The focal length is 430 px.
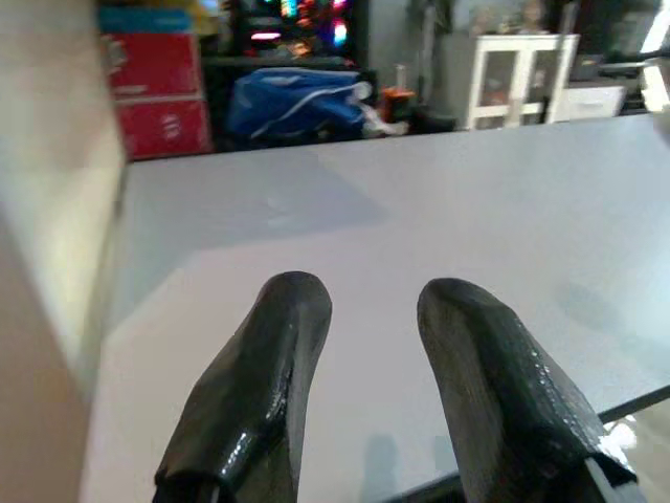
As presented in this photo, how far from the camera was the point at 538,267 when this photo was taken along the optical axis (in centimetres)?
40.6

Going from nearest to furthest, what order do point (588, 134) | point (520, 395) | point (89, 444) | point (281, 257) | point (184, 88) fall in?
point (520, 395), point (89, 444), point (281, 257), point (184, 88), point (588, 134)

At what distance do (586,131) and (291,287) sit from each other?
3.430 ft

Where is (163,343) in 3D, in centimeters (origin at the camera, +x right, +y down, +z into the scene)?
(-12.9, 6.7, 31.2)

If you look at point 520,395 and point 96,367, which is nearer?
point 520,395

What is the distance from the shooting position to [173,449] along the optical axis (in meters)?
0.058

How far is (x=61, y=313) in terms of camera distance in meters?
0.263

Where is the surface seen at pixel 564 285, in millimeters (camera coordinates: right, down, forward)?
(200, 30, 379)

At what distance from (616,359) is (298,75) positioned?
0.796 metres

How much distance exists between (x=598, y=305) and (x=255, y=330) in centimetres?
36.4

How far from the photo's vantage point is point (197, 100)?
2.606 ft

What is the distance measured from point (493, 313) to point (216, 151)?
856 mm

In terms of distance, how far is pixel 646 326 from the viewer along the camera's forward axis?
329 mm

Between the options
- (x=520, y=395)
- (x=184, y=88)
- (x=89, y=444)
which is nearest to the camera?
(x=520, y=395)

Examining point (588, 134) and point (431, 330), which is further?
point (588, 134)

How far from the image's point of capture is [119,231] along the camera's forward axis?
491mm

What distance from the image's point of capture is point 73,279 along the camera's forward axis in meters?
0.304

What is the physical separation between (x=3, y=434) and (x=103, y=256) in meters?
0.183

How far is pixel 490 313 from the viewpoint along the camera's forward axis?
7.5cm

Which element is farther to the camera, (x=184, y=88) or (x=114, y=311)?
(x=184, y=88)

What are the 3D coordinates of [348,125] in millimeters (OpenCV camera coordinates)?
(19, -273, 927)

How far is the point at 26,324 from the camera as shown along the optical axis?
0.795 ft
